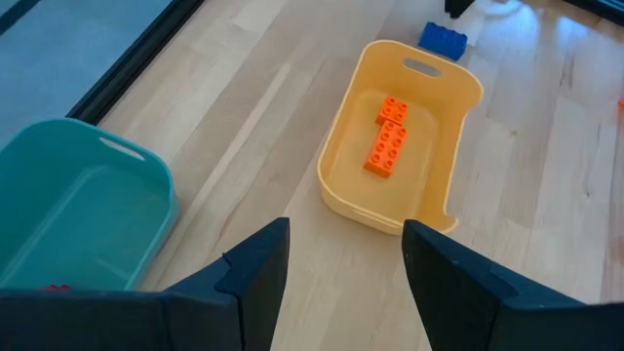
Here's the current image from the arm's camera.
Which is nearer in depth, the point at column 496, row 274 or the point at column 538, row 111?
point at column 496, row 274

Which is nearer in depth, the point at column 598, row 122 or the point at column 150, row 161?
point at column 150, row 161

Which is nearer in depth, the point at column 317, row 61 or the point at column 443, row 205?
point at column 443, row 205

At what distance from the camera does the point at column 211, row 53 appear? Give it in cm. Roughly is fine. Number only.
43

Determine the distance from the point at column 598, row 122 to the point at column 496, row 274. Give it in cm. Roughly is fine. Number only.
57

